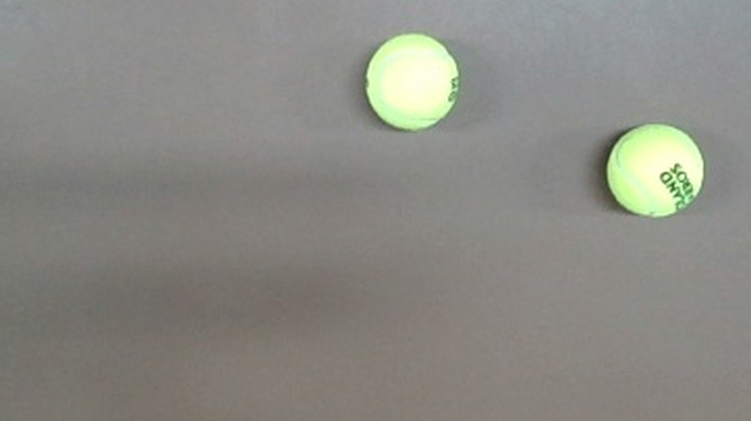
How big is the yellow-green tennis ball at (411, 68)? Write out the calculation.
Actual span ≈ 6.8 cm
Opposite edges: (411, 34), (411, 129)
Span in the image = 129 - 34 = 95 px
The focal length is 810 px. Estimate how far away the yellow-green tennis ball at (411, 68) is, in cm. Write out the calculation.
Depth = focal length · actual span / span in the image = 810 · 6.8 / 95 = 58.0 cm
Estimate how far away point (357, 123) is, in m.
0.63
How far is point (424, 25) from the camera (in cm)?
61.3
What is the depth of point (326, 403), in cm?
66.2
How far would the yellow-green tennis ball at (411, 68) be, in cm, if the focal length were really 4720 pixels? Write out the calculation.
Depth = focal length · actual span / span in the image = 4720 · 6.8 / 95 = 337.9 cm
